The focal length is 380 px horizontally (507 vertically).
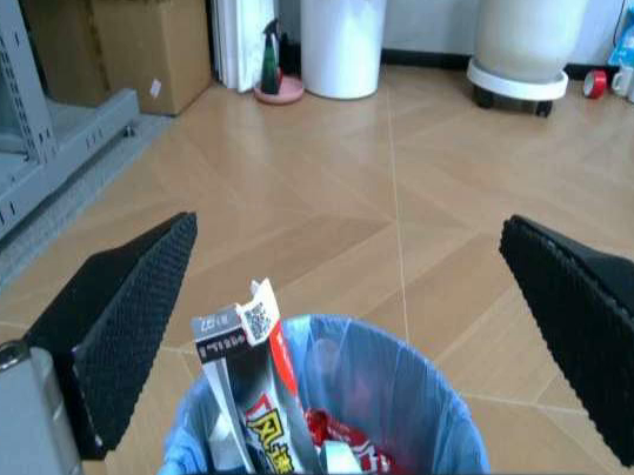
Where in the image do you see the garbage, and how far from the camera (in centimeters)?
[262, 408], 28.7 centimeters

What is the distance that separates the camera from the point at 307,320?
1.232ft

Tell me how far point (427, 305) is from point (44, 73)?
1.510 meters

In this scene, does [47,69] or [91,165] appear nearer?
[91,165]

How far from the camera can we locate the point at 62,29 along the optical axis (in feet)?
4.245

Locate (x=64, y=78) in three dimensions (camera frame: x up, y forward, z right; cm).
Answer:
(43.8, 137.3, -92.6)

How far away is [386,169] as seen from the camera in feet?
3.791

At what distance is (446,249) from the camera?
34.86 inches

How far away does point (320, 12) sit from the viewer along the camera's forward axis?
145.3 cm

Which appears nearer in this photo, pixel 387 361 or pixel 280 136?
pixel 387 361

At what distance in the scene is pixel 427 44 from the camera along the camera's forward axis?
1.939m

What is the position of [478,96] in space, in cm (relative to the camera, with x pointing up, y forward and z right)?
(44.6, 158.9, 68.1)

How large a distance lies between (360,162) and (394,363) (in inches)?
33.96

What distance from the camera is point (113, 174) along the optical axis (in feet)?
3.578

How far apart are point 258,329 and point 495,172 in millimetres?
1098

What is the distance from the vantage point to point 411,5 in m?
1.879

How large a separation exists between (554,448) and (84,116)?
1.526 m

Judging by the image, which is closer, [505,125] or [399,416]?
[399,416]
